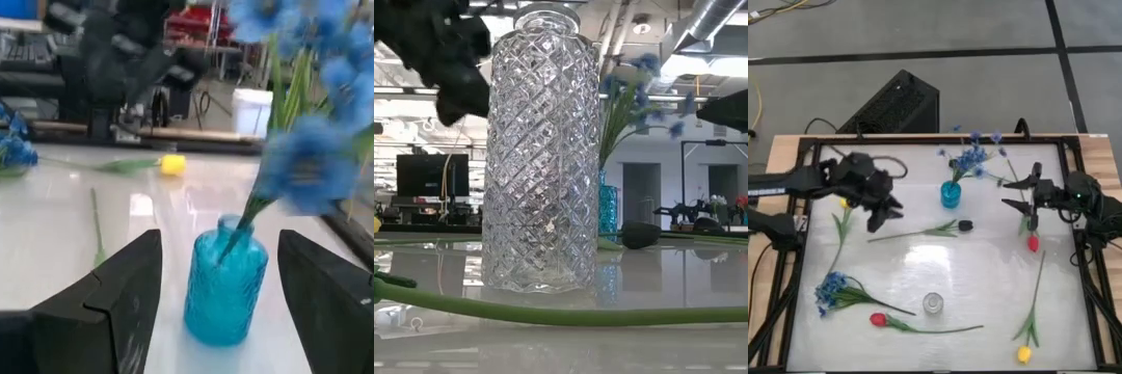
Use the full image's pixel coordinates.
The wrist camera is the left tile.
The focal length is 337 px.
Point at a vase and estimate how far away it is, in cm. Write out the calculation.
Position in the image: (224, 282)
Endpoints: (189, 273), (261, 284)
Apparent size = sqrt((261 - 189)**2 + (284 - 273)**2) = 73 px
Real size ~ 6.1 cm
Distance = focal length * real size / apparent size = 337 * 6.1 / 73 = 28.2 cm
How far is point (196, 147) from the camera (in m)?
0.74
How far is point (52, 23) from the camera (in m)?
0.36
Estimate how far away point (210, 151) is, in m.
0.74
